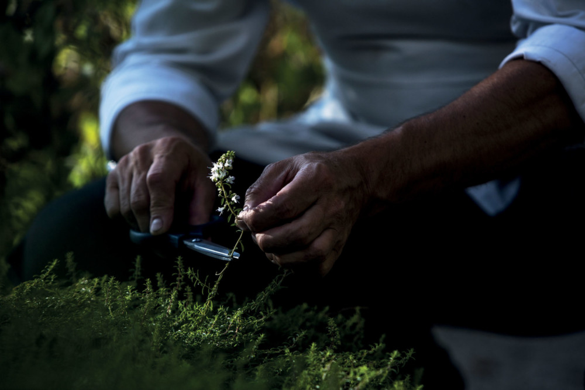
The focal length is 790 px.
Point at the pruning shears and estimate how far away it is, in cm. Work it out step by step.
Pixel: (187, 240)
Endpoints: (130, 234), (238, 253)
Apparent span = sqrt((238 - 130)^2 + (253 - 234)^2) = 110 px
Actual span: about 9.6 cm
Distance from the camera = focal length * actual span / apparent span = 790 * 9.6 / 110 = 68.9 cm
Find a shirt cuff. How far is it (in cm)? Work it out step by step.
Pixel: (158, 90)
Endpoints: (102, 94), (215, 99)
Apparent span = sqrt((215 - 102)^2 + (99 - 94)^2) = 113 px
Actual span: about 13.4 cm
Distance from the camera = focal length * actual span / apparent span = 790 * 13.4 / 113 = 93.7 cm
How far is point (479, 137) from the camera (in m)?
0.705
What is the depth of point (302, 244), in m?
0.607
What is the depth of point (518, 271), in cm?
81.6
